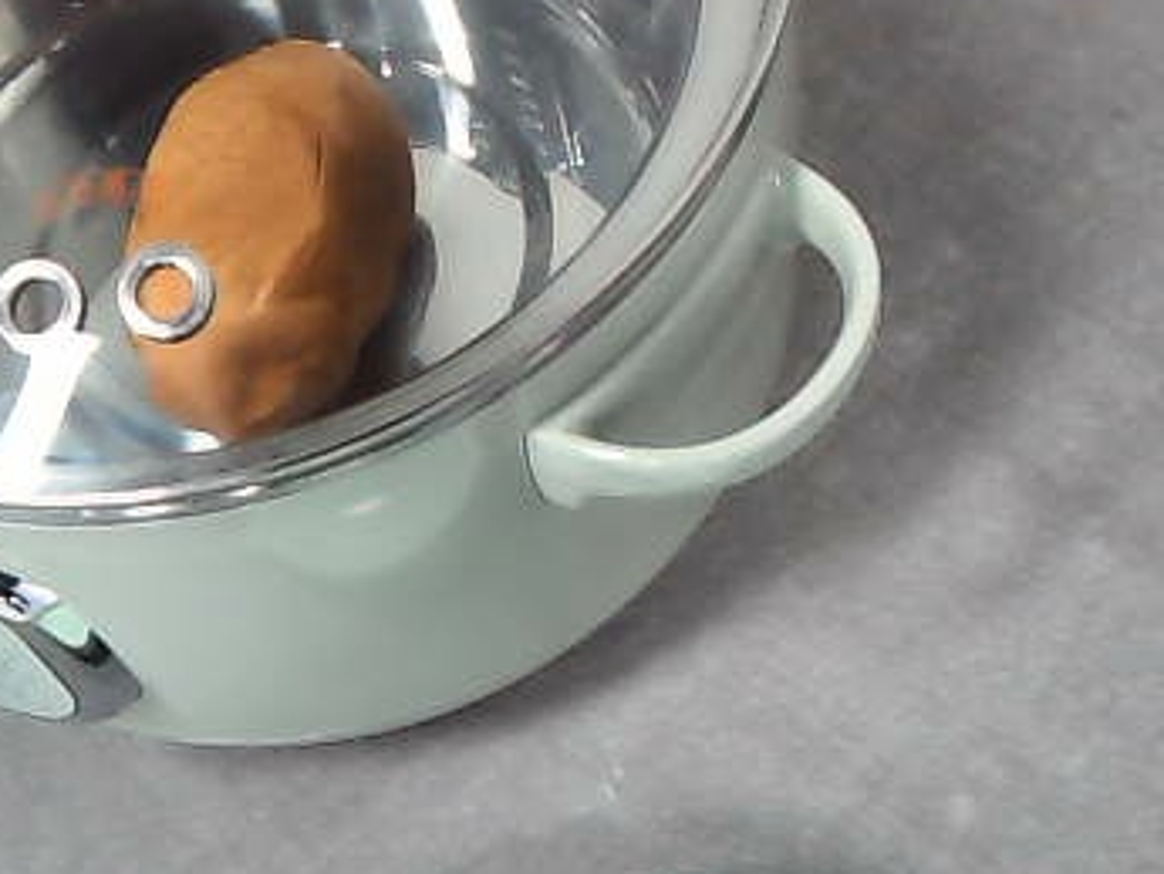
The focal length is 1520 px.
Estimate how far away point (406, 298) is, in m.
0.381
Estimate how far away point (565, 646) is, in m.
0.343
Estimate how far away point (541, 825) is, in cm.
36.4
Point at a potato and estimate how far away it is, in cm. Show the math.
Position in the image: (278, 167)
Endpoints: (210, 429), (324, 47)
Apparent size = √((324 − 210)² + (429 − 47)²) = 399 px
True size ≈ 8.7 cm
Distance from the camera = focal length × true size ÷ apparent size = 1520 × 8.7 ÷ 399 = 33.1 cm
